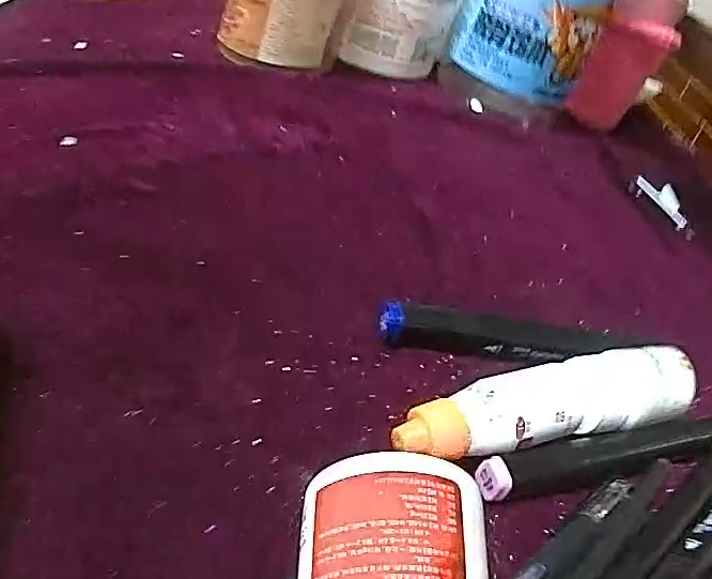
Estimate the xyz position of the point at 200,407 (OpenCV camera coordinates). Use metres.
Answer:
(-0.050, 0.036, 0.206)

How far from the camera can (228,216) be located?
285mm

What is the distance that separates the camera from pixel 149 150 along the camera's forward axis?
308 mm

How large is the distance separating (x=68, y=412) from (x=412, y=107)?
1.034 feet

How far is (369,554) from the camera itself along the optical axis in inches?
3.91

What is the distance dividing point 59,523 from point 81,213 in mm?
142

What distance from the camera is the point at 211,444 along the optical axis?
0.196 metres

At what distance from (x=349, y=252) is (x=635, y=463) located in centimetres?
14.9

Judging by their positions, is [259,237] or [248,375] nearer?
[248,375]

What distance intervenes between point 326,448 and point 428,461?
0.099m

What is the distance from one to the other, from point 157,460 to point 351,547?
4.06 inches

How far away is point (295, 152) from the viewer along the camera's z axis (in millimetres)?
342

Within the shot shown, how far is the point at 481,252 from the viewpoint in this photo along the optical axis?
32.5cm

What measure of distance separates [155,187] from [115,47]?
168mm

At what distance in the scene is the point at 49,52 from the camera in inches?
14.34

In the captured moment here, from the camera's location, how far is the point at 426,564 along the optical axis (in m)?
0.098

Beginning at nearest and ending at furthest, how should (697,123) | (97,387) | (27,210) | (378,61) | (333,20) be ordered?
(97,387)
(27,210)
(333,20)
(378,61)
(697,123)

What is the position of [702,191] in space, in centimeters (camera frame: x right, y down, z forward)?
(25.6, -8.5, 44.7)

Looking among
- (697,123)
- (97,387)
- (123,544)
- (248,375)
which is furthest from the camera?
(697,123)

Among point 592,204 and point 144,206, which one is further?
point 592,204

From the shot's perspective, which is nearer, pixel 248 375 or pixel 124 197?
pixel 248 375

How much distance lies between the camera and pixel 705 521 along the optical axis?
8.37 inches

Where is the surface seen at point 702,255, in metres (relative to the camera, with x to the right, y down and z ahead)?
(0.240, -0.034, 0.420)
